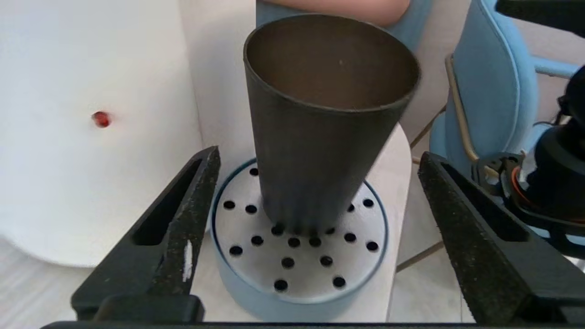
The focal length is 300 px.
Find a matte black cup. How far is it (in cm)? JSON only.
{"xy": [334, 71], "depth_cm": 16.5}
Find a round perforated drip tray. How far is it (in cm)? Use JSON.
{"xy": [301, 268], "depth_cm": 18.3}
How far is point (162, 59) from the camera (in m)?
0.127
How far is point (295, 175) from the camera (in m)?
0.143
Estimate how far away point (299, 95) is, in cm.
17.0
